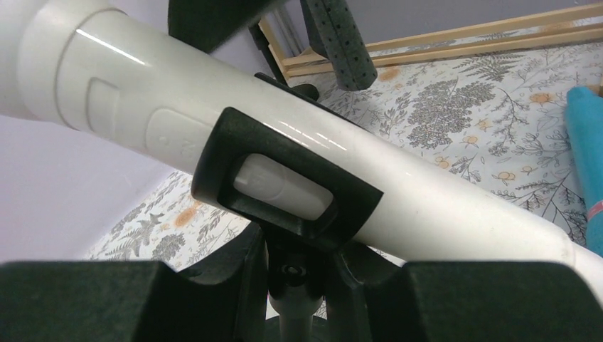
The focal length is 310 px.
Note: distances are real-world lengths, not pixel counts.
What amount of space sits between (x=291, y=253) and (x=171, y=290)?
6.6 cm

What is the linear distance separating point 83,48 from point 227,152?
0.042 m

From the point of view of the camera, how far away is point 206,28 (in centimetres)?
9.6

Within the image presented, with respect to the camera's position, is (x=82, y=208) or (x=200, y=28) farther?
(x=82, y=208)

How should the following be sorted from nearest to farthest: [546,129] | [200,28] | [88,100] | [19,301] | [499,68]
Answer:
[19,301]
[88,100]
[200,28]
[546,129]
[499,68]

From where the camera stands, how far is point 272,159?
79mm

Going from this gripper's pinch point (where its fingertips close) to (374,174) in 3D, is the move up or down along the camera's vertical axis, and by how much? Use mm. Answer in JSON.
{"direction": "up", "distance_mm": 19}

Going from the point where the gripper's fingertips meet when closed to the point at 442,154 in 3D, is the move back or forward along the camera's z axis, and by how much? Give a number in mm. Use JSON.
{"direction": "forward", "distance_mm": 201}

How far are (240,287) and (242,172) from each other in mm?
29

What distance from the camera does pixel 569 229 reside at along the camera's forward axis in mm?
233

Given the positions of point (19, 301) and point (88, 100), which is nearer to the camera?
point (19, 301)

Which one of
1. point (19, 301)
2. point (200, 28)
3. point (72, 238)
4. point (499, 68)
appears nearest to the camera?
point (19, 301)

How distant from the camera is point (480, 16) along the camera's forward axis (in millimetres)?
540

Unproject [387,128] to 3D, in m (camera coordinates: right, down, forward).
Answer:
(0.120, -0.064, 0.432)

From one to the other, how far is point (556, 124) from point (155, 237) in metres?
0.551

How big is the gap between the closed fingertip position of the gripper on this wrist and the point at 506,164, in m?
0.256

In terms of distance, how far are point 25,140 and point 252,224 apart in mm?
585

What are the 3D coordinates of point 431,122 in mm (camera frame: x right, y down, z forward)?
(169, -68, 400)

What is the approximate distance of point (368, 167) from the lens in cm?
8.2

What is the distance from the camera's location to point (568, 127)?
11.05 inches

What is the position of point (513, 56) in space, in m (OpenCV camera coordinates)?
(0.296, -0.165, 0.425)

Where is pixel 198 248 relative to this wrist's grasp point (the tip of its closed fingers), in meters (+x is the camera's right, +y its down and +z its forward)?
(-0.143, 0.083, 0.272)

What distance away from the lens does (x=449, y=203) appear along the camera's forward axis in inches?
3.36

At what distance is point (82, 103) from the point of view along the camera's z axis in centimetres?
7.5

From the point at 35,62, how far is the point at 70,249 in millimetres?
638

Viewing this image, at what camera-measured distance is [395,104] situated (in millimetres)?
467

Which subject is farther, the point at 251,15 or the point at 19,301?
the point at 251,15
